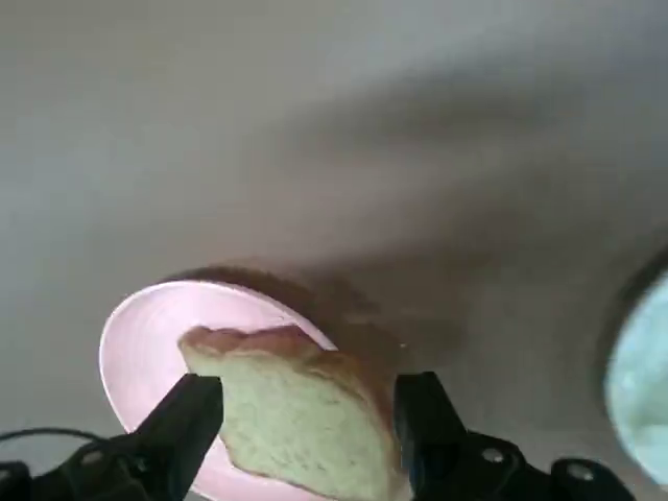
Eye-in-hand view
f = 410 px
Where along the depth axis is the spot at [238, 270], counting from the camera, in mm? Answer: Along the camera's viewing axis, the spot at [238, 270] is 258 mm out.
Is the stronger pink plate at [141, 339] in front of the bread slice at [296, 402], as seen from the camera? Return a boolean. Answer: false
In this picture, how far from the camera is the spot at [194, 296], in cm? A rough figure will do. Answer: The camera is separated from the spot at [194, 296] by 26 cm.
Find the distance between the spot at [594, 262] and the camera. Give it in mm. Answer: In this image, the depth of the spot at [594, 262] is roughly 198 mm.
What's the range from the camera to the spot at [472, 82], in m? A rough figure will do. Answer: The camera sees the spot at [472, 82] at a depth of 0.18 m.
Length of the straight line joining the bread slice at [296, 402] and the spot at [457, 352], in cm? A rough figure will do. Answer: The distance of the bread slice at [296, 402] from the spot at [457, 352] is about 10 cm.
